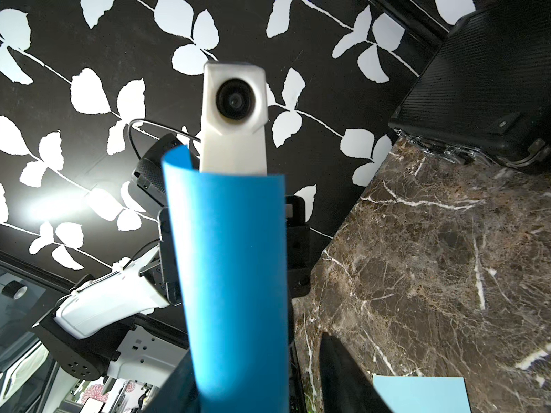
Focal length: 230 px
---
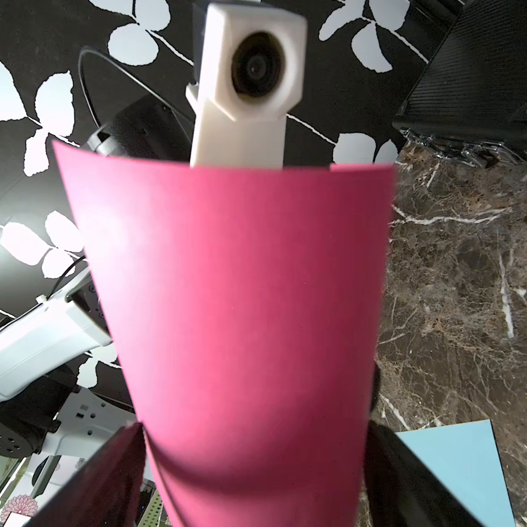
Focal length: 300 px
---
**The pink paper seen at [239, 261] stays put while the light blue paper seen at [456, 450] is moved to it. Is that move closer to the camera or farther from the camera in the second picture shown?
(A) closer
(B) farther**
(A)

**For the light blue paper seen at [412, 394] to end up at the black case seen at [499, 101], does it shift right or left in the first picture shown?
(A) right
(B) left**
(A)

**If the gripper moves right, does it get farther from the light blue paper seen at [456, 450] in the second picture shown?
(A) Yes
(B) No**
(B)

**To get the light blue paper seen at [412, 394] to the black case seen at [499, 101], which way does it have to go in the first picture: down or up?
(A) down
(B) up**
(B)

